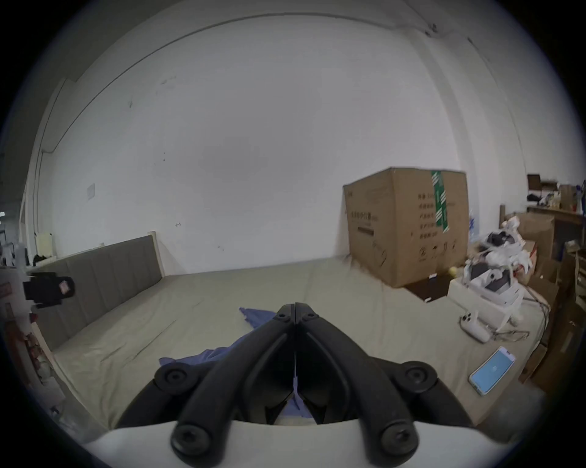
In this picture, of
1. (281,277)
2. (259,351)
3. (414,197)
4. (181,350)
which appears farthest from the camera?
(281,277)

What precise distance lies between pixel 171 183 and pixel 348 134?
141.8 centimetres

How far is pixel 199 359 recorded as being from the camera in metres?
0.35

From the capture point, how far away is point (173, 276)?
45.25 inches

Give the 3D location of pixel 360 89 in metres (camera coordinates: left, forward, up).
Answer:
(-0.571, 1.045, 1.218)

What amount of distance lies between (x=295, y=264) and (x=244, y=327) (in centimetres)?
67.1

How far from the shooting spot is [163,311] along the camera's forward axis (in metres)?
0.61

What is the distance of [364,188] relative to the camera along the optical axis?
0.84m

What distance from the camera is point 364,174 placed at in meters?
1.16

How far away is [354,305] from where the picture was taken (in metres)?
0.59

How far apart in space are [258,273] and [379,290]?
71.6cm

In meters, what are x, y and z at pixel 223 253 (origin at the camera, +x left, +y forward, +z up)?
(0.506, 1.204, -0.137)

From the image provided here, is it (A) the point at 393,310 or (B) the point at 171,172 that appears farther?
(B) the point at 171,172

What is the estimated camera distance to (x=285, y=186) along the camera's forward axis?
1.16 meters

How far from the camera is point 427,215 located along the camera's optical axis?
0.59 metres

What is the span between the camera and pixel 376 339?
390mm

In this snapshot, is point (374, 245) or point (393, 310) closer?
point (393, 310)

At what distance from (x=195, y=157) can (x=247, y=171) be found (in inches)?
17.66

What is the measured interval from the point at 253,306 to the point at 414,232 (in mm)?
729

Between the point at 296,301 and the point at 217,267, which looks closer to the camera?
the point at 296,301

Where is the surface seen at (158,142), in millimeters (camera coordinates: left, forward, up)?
(1139, 1045, 782)

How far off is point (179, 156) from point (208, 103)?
50.2 cm

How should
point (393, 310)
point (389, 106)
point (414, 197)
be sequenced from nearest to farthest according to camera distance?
point (393, 310) < point (414, 197) < point (389, 106)
